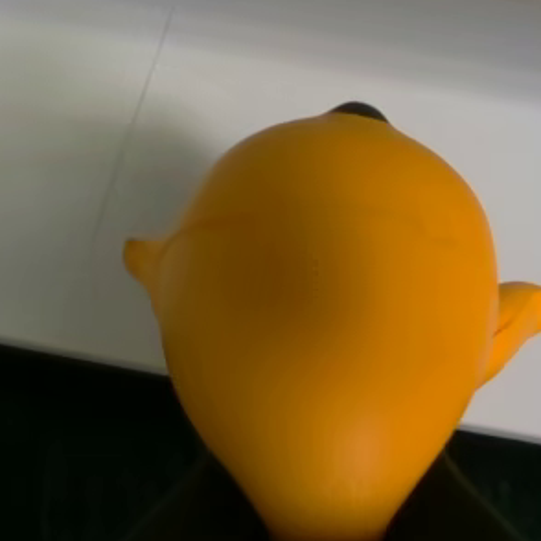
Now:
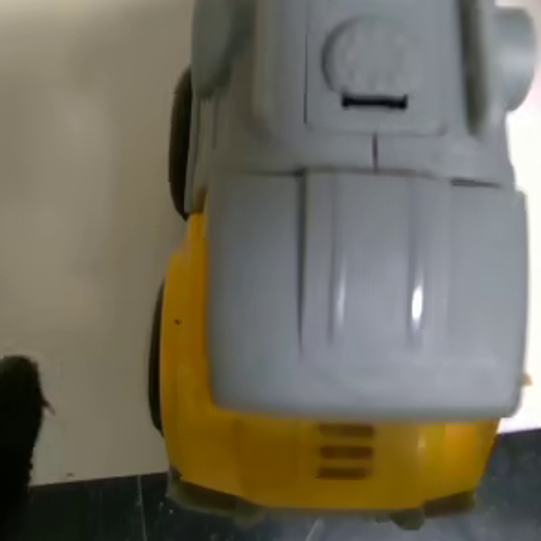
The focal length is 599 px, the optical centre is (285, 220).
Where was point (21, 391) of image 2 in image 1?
on the gripper
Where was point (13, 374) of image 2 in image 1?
on the gripper
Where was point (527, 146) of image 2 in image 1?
out of view
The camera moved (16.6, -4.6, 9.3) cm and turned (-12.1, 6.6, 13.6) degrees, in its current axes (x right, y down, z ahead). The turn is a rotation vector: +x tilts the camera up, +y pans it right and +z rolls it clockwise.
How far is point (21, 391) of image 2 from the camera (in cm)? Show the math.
Match in image 1: it moves with the camera, so can't triangulate
Estimated depth ≈ 9.3 cm
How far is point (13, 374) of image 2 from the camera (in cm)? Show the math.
Match in image 1: it moves with the camera, so can't triangulate
Estimated depth ≈ 9.2 cm
